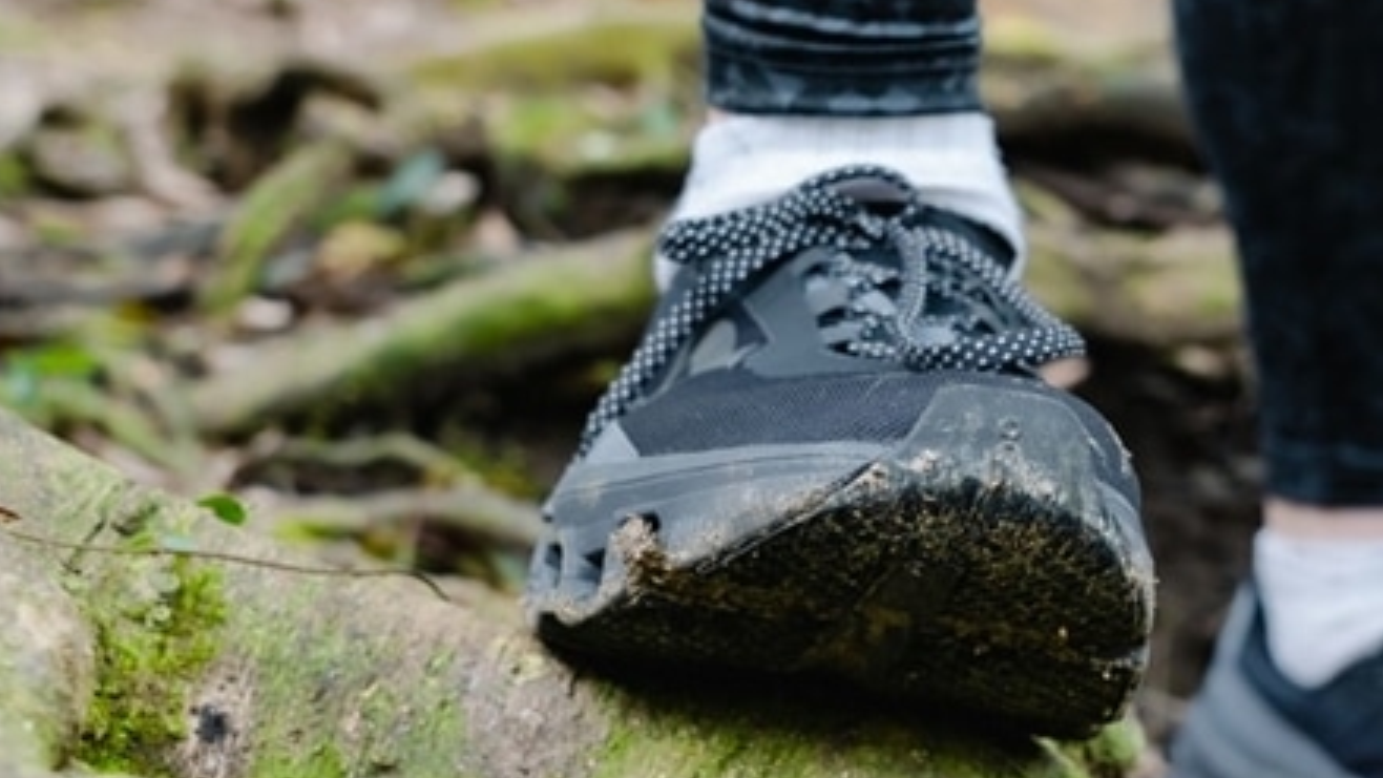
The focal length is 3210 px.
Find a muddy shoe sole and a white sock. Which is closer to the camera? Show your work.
Muddy shoe sole: at (867, 565), depth ≈ 63.7 cm
White sock: at (852, 140), depth ≈ 75.5 cm
Comparison: 63.7 < 75.5
Closer to the camera: muddy shoe sole
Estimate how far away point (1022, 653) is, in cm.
66.4
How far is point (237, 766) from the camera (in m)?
0.677
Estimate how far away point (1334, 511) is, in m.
0.970
